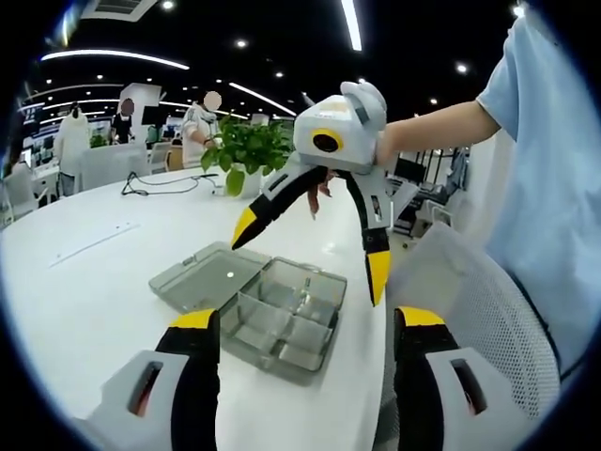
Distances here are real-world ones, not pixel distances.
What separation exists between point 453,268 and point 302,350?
247 mm

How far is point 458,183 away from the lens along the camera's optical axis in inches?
83.61

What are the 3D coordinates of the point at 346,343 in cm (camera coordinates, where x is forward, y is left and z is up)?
(22.0, -5.3, -15.5)

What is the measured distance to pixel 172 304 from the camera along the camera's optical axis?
0.604 ft

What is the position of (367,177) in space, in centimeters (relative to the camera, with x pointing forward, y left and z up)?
(18.7, -6.2, 4.7)

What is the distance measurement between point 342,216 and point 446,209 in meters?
2.375

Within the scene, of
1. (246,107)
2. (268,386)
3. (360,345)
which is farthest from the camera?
(246,107)

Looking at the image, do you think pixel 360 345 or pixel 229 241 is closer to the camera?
pixel 360 345

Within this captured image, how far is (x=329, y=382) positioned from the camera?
0.163 m

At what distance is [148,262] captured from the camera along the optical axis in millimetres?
271

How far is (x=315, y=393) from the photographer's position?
0.149m

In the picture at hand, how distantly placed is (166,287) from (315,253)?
1.010 ft

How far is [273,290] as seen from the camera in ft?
0.971

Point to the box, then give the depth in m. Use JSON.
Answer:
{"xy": [283, 320], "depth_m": 0.198}

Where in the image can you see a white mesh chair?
(470, 311)

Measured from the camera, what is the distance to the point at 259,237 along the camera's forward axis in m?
0.457

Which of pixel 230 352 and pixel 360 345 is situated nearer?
pixel 230 352

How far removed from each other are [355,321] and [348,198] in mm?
845

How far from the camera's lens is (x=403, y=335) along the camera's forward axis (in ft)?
0.237
